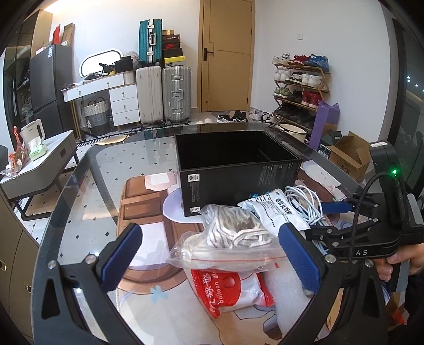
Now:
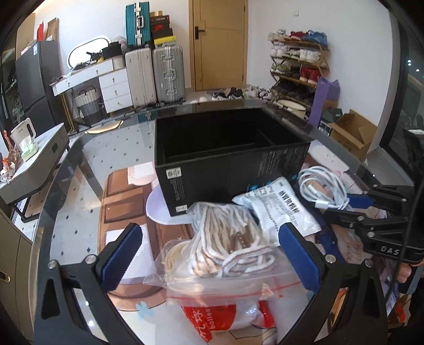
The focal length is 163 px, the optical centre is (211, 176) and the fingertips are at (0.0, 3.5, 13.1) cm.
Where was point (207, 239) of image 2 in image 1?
[220, 224]
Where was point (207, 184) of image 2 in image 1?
[217, 190]
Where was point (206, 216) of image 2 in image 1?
[218, 212]
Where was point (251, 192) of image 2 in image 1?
[252, 198]
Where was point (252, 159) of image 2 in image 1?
[255, 171]
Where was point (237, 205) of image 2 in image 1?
[241, 208]
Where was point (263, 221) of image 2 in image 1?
[262, 219]
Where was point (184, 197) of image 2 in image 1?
[198, 199]
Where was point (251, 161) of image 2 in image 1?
[253, 172]
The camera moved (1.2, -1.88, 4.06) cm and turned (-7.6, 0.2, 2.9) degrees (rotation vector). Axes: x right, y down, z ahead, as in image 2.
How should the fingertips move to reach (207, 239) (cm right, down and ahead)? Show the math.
In image 1: (220, 224)
Lens distortion: small
Without the rotation = (220, 224) rotated by (7.6, -0.2, -2.9) degrees = (221, 201)
Shift in y = 201 - 239 = -38 px
Pixels from centre = 201 - 176 = 25 px
Depth = (focal length * move down - pixels from centre * move ahead) / shift = (163 * (-1.88) - 25 * 4.06) / (-38) = (-306.44 - 101.5) / (-38) = -407.94 / (-38) = 10.7 cm
Right of the camera ~ -0.3 cm
Down from the camera ~ 4.4 cm
From the fingertips = (right, down, depth) - fingertips = (-0.3, 4.4, 10.7) - (0.0, 3.5, 13.1) = (-0.3, 0.9, -2.4) cm
Is that point where the fingertips would close? maybe
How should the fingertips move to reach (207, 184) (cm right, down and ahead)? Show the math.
In image 1: (217, 190)
Lens distortion: small
Without the rotation = (217, 190) rotated by (7.6, -0.2, -2.9) degrees = (217, 168)
Shift in y = 168 - 184 = -16 px
Pixels from centre = 168 - 176 = -8 px
Depth = (focal length * move down - pixels from centre * move ahead) / shift = (163 * (-1.88) - (-8) * 4.06) / (-16) = (-306.44 - (-32.48)) / (-16) = -273.96 / (-16) = 17.1 cm
Right of the camera = (x - centre x) * depth / focal length = (207 - 211) * 17.1 / 163 = -0.4 cm
Down from the camera = (y - centre y) * depth / focal length = (184 - 176) * 17.1 / 163 = 0.8 cm
From the fingertips = (right, down, depth) - fingertips = (-0.4, 0.8, 17.1) - (0.0, 3.5, 13.1) = (-0.4, -2.7, 4.0) cm
Is that point where the fingertips would close? no
